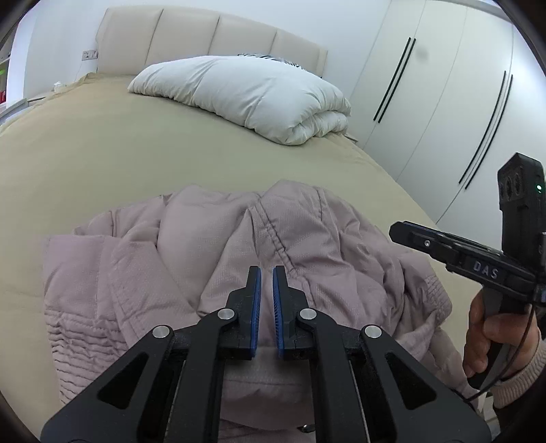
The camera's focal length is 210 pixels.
more distant: the spot at [180, 139] or the spot at [370, 329] ... the spot at [180, 139]
more distant: the spot at [136, 140] or the spot at [368, 107] ... the spot at [368, 107]
more distant: the spot at [282, 81] or the spot at [256, 283] ... the spot at [282, 81]
the spot at [252, 80] depth estimate ... 47.9 cm
distance from the spot at [256, 283] to the spot at [370, 329] ... 6.2 cm
dist the spot at [136, 140] to the spot at [252, 80] ... 34.2 cm
distance from the spot at [180, 139] to the spot at [368, 107] ... 203.7 cm
